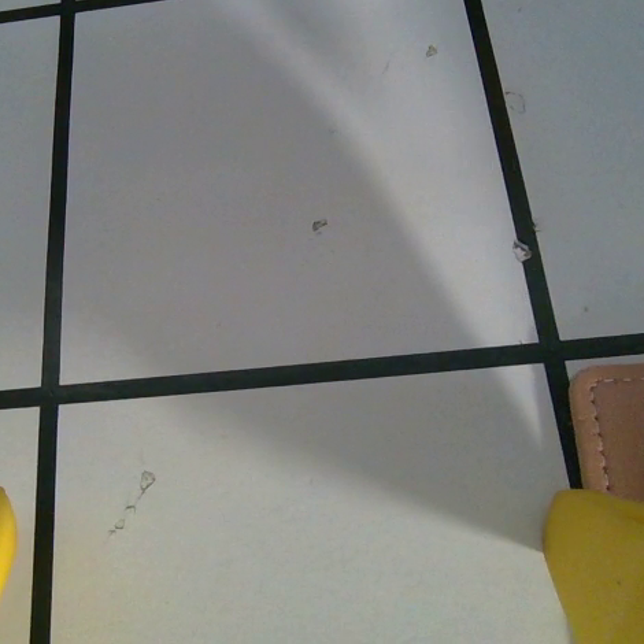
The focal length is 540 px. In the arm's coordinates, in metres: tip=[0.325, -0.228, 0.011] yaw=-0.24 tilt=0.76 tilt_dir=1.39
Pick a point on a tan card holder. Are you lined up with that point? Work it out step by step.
Tan card holder: pixel (613, 398)
Going straight down, the gripper lands at: (281, 513)
Offset right in the image ≈ 0.061 m
Offset up in the image ≈ 0.020 m
Image right, in the arm's axes = (cos(yaw), sin(yaw)) = (cos(-0.24), sin(-0.24)) = (0.971, -0.238)
Image up, in the arm's axes = (-sin(yaw), cos(yaw)) = (0.238, 0.971)
Move = offset right × image right + offset up × image up = 0.061 × (0.971, -0.238) + 0.020 × (0.238, 0.971) = (0.064, 0.005) m
Goal = tip + move = (0.325, -0.228) + (0.064, 0.005) = (0.389, -0.223) m
Distance to move = √(0.064² + 0.005²) = 0.064 m
Lined up (within 0.02 m)? 0.064 ≥ 0.02, so no
